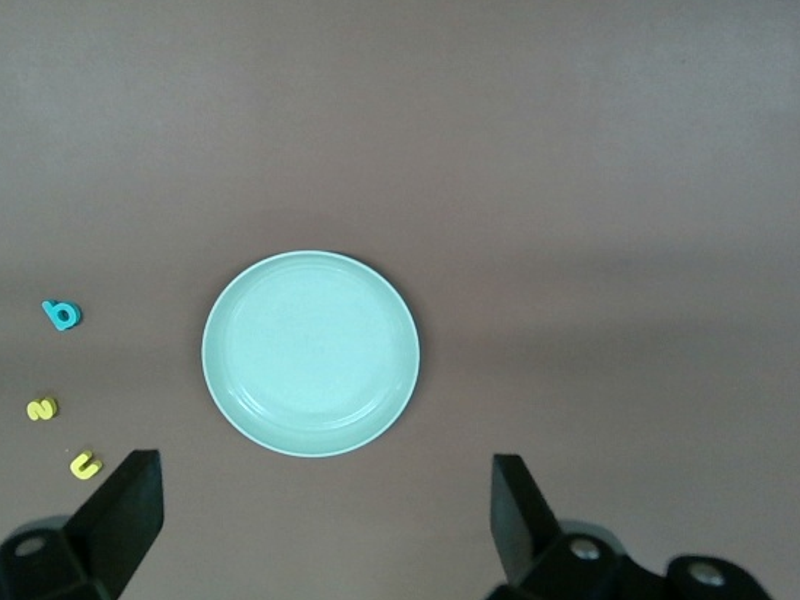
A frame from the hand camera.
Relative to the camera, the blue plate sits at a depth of 21.1 in.
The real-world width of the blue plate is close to 7.8 in.
